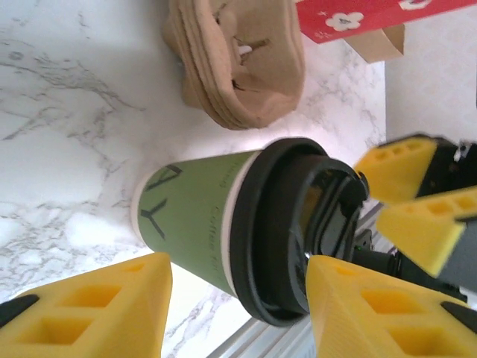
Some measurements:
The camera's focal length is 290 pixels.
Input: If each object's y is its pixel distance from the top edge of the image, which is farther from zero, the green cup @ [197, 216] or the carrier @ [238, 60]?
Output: the green cup
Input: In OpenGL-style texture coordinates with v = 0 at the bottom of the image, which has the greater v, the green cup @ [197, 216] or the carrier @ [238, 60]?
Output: the carrier
